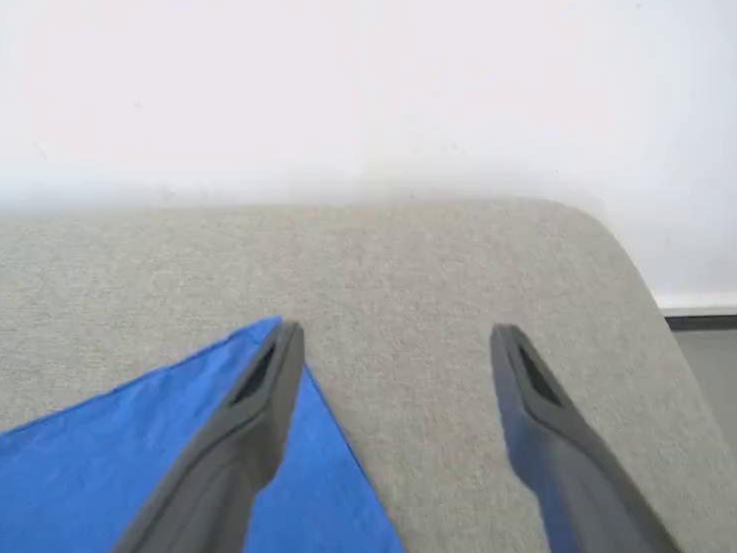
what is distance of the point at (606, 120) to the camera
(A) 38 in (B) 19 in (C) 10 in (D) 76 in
B

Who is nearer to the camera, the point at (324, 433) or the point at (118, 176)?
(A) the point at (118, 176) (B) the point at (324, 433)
B

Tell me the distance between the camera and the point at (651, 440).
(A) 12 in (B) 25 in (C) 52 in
A

